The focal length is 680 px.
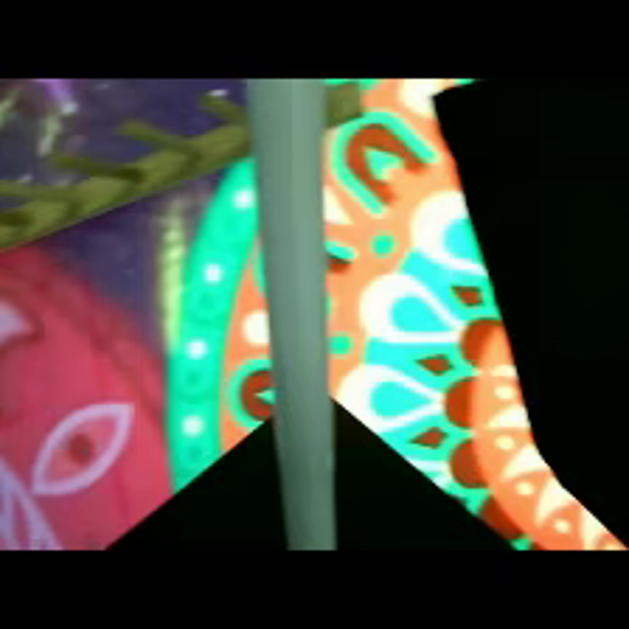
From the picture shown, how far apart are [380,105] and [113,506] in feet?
0.954

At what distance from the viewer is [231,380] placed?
0.398m

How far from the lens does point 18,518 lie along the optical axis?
1.464 ft

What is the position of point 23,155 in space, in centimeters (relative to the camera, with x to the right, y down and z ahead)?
(-16.7, -10.5, 41.9)

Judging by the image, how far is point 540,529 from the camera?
1.187 feet

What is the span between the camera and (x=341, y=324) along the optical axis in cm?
37.9

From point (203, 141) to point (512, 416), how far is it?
0.226 m

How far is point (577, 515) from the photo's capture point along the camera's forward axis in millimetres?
357

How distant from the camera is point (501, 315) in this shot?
1.172ft

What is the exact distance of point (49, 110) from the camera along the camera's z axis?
41.4cm

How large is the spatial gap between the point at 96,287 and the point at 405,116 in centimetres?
21.0

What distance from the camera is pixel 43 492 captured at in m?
0.440

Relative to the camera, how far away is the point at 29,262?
428 mm

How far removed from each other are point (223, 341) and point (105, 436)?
10.2 centimetres

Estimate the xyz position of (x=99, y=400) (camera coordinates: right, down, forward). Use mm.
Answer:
(-122, 47, 424)

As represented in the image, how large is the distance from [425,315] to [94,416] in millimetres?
215

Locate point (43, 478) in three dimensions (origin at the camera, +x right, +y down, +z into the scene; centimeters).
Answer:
(-16.3, 10.0, 43.9)

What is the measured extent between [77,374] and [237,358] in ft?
0.357
